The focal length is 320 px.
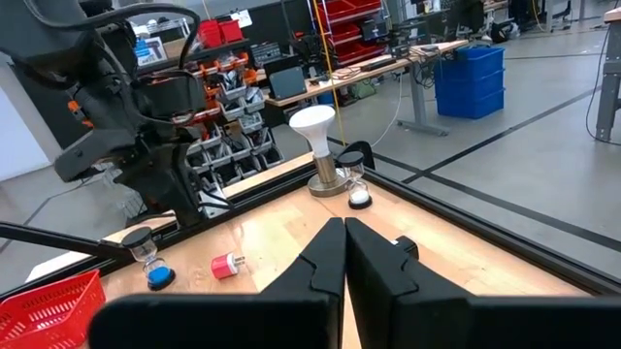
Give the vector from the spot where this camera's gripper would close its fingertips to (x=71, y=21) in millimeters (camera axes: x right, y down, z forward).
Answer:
(-191, -136, 126)

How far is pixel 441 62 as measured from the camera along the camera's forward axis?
3.176 meters

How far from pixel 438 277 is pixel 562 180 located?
238.6cm

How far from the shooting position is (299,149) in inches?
128.04

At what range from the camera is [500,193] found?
6.429 ft

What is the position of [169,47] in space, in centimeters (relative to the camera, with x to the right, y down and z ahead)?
(-99.3, -91.0, 218.8)

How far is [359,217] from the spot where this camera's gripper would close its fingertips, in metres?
0.465

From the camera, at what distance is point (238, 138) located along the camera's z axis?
2415mm

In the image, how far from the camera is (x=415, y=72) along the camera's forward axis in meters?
3.014

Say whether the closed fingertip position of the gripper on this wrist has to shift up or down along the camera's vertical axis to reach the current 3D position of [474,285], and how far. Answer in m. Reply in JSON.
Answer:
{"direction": "down", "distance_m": 0.112}

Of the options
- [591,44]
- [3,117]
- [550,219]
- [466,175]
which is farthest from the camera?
[591,44]

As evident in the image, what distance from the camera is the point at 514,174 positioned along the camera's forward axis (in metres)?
2.105

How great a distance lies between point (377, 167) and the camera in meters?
2.739

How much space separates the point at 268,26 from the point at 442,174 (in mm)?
3605

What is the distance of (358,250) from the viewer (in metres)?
0.082

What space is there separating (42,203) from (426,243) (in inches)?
180.79

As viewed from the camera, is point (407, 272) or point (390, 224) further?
point (390, 224)

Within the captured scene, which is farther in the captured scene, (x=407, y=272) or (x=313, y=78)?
(x=313, y=78)

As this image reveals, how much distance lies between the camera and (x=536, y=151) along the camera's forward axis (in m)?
2.289

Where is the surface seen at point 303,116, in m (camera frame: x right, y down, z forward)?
(-0.016, -0.121, 0.634)

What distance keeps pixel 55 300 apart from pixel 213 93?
1916 mm

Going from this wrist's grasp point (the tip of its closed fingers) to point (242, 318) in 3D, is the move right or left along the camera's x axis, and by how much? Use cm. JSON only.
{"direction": "left", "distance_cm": 1.8}

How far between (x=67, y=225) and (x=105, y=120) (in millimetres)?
3508

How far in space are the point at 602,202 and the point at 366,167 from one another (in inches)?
68.04

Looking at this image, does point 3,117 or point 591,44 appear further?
point 591,44

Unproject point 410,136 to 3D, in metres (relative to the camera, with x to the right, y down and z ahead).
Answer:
(1.012, -0.413, 3.186)

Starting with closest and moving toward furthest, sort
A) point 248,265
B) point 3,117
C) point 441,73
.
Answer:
point 248,265
point 441,73
point 3,117
